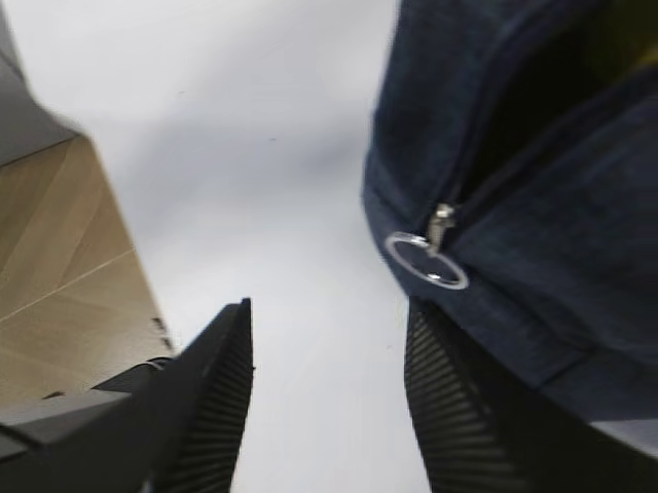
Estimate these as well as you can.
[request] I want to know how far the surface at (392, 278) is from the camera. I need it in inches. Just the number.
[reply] 11.0
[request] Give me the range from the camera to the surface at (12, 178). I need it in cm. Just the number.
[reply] 140.1
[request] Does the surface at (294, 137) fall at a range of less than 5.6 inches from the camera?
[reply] no
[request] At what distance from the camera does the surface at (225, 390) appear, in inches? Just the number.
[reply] 3.7
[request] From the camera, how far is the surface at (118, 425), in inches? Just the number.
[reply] 2.8
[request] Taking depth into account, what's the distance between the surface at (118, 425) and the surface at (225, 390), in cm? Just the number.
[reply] 2.6
